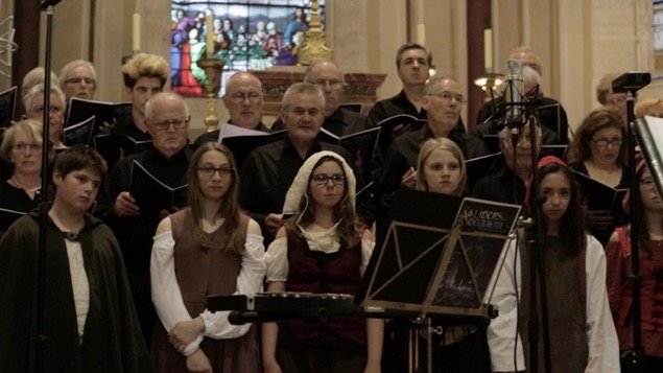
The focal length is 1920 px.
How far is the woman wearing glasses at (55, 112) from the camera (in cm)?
908.7
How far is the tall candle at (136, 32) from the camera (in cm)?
1323.0
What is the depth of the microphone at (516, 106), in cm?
741.6
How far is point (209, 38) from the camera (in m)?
13.578
